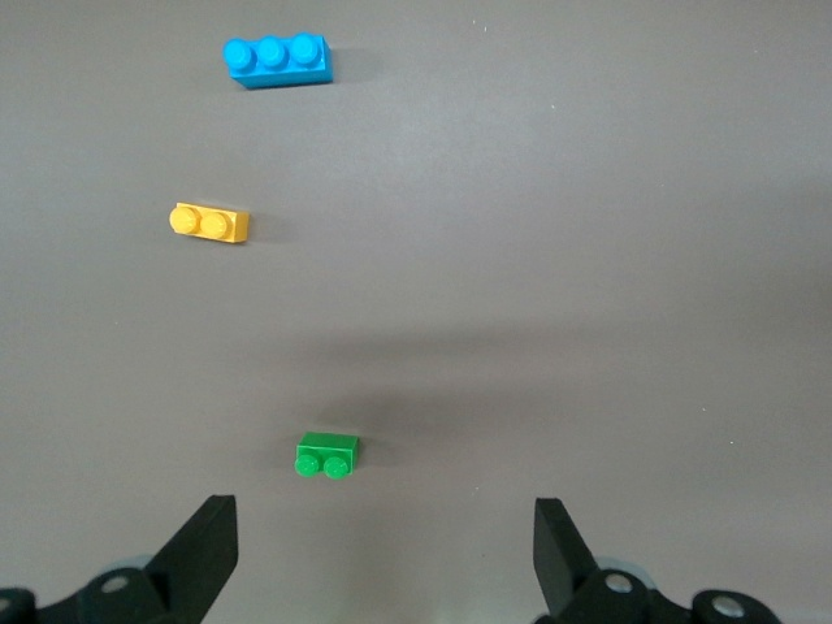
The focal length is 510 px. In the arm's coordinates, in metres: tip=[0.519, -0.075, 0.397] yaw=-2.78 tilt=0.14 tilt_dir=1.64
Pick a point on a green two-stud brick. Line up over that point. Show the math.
Green two-stud brick: at (326, 456)
Spot straight below the gripper: (425, 294)
Gap right in the picture ≈ -0.110 m
Gap up in the picture ≈ -0.171 m
Picture right, in the arm's axes = (cos(yaw), sin(yaw)) = (cos(-2.78), sin(-2.78)) = (-0.935, -0.354)
Picture up, in the arm's axes = (-sin(yaw), cos(yaw)) = (0.354, -0.935)
Move = gap right × picture right + gap up × picture up = -0.110 × (-0.935, -0.354) + (-0.171) × (0.354, -0.935) = (0.042, 0.199) m
New position = tip + move = (0.519, -0.075) + (0.042, 0.199) = (0.561, 0.124) m
Distance to move = √(0.042² + 0.199²) = 0.203 m
Lined up already (within 0.02 m)? 0.203 ≥ 0.02, so no
